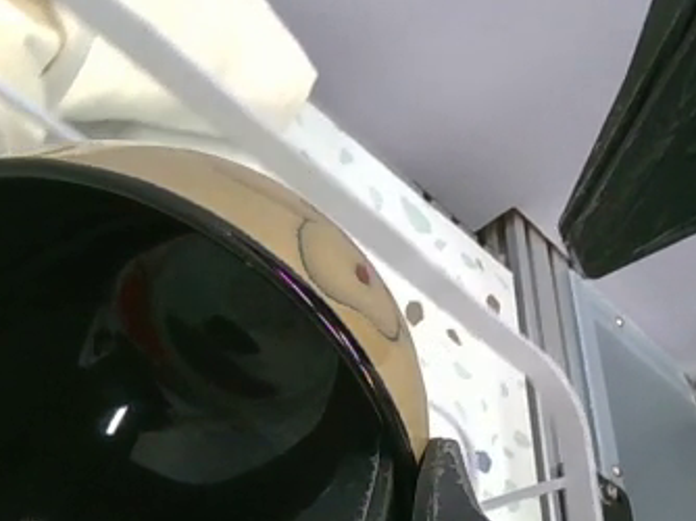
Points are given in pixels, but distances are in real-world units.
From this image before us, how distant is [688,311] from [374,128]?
0.318 metres

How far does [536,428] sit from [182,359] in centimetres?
33.9

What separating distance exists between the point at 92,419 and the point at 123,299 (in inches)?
1.07

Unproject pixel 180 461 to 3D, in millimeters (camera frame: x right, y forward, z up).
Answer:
(-37, 182, -44)

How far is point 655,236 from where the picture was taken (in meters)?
0.176

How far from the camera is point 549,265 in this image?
608 mm

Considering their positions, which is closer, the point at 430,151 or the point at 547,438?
the point at 547,438

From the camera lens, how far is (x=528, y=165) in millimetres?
562

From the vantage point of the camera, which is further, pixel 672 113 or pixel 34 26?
pixel 34 26

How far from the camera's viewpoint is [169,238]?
0.172 metres

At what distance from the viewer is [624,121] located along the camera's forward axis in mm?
169

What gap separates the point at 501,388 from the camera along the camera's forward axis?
465 mm

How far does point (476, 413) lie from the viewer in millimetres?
432

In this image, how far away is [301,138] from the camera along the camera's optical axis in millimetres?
438

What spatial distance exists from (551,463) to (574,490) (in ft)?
0.778

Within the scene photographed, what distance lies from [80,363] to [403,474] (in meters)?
0.088

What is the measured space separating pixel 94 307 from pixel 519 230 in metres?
0.453

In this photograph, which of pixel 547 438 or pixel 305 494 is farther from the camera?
pixel 547 438

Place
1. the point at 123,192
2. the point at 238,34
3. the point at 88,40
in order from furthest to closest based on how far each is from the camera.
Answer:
the point at 238,34
the point at 88,40
the point at 123,192

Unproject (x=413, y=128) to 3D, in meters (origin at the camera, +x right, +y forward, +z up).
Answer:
(0.044, 0.542, 0.087)

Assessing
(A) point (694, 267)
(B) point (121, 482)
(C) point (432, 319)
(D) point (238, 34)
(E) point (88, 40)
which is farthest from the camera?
(A) point (694, 267)

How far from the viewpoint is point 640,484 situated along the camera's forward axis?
530 millimetres

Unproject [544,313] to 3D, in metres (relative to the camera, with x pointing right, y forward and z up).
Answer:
(0.138, 0.558, -0.037)
